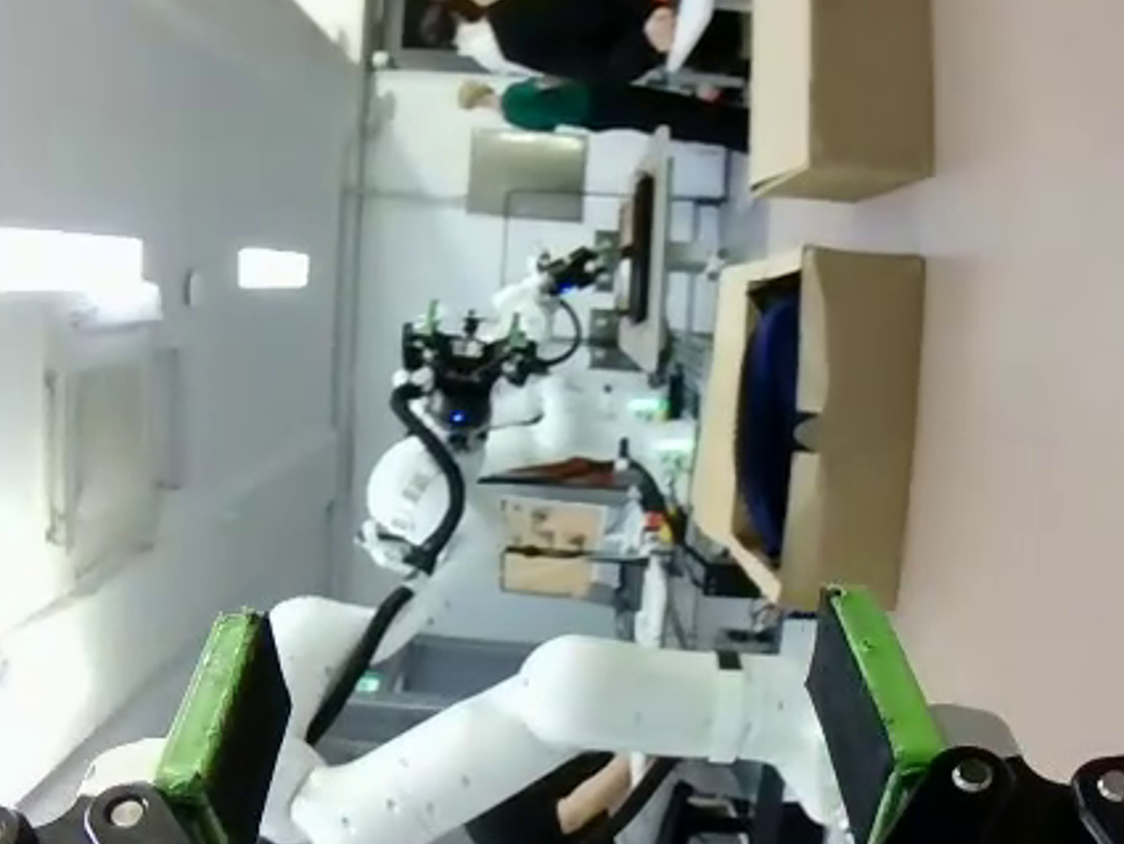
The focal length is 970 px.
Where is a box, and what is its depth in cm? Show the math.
Location: (860, 302)
Edge pixels: (788, 606), (826, 251)
Size in the image = sqrt((826 - 788)^2 + (606 - 251)^2) = 357 px
True size: about 23.5 cm
Depth = focal length * true size / size in the image = 970 * 23.5 / 357 = 63.9 cm
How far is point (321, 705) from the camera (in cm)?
98.9
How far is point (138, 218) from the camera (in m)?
3.023
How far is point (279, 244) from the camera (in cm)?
446.0
